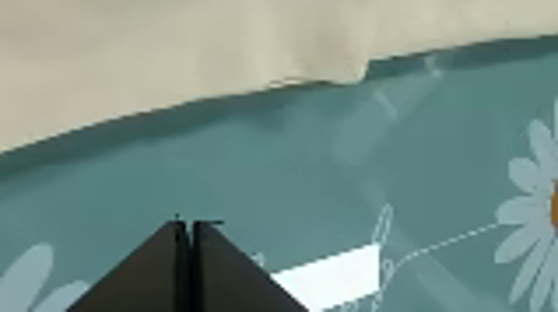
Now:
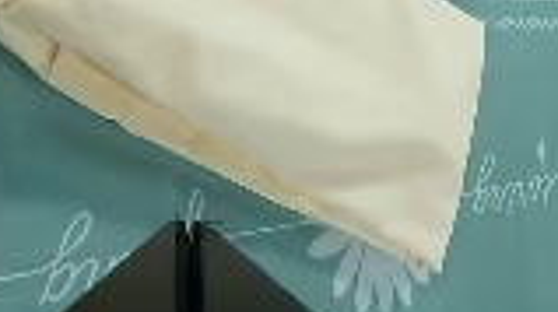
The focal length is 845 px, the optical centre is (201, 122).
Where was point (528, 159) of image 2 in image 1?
out of view
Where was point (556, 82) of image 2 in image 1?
out of view
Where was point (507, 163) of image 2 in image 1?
out of view
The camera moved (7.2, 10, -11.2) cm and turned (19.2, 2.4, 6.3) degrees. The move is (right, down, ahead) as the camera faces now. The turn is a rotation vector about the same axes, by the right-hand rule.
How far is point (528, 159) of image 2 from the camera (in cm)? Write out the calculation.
Same point in image 1: out of view, so can't triangulate
Depth ≈ 60.3 cm
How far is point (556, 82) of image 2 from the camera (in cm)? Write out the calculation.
Same point in image 1: out of view, so can't triangulate
Depth ≈ 63.9 cm
